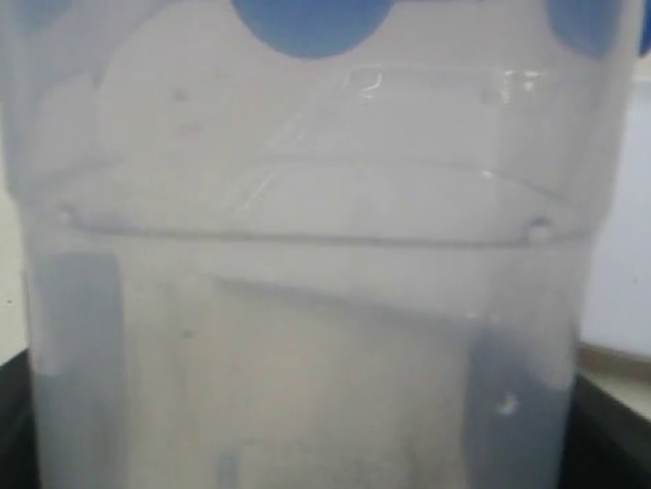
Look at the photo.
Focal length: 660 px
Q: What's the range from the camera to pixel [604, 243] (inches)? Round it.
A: Roughly 10 inches.
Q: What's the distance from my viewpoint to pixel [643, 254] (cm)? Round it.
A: The camera is 26 centimetres from pixel [643, 254].
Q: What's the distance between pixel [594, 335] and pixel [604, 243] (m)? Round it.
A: They're about 0.05 metres apart.
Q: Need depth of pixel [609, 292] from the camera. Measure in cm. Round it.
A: Its depth is about 24 centimetres.
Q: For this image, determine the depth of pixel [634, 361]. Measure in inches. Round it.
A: 9 inches.
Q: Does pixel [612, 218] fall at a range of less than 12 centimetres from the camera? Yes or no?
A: no
